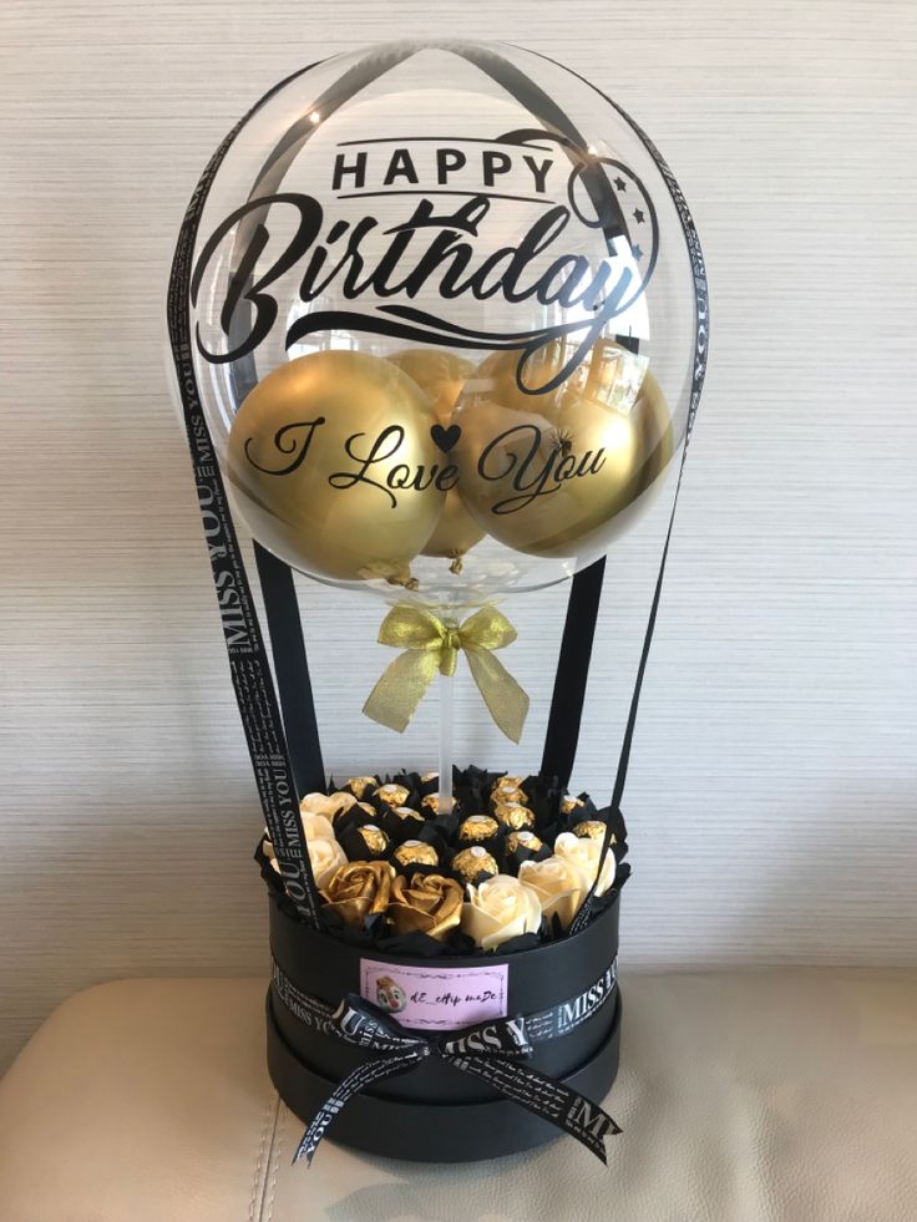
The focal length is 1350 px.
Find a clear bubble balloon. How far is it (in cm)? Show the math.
Location: (445, 322)
Endpoints: (430, 42), (455, 606)
Size in the image = sqrt((455 - 430)^2 + (606 - 42)^2) = 565 px
Actual size: about 32.7 cm
Distance = focal length * actual size / size in the image = 1350 * 32.7 / 565 = 78.1 cm
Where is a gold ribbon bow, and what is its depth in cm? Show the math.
Location: (444, 658)
Endpoints: (393, 662), (508, 672)
Size in the image = sqrt((508 - 393)^2 + (672 - 662)^2) = 115 px
Actual size: about 8.3 cm
Distance = focal length * actual size / size in the image = 1350 * 8.3 / 115 = 97.4 cm
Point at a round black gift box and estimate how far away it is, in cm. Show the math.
Location: (434, 1084)
Endpoints: (269, 1056), (618, 1037)
Size in the image = sqrt((618 - 269)^2 + (1056 - 1037)^2) = 350 px
Actual size: about 24.0 cm
Distance = focal length * actual size / size in the image = 1350 * 24.0 / 350 = 92.6 cm
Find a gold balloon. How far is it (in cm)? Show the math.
Location: (338, 466)
Endpoints: (295, 361), (390, 581)
Size in the image = sqrt((390 - 295)^2 + (581 - 361)^2) = 240 px
Actual size: about 13.6 cm
Distance = focal length * actual size / size in the image = 1350 * 13.6 / 240 = 76.5 cm
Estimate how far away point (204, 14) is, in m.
1.021
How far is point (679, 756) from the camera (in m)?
1.163
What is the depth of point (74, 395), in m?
1.084
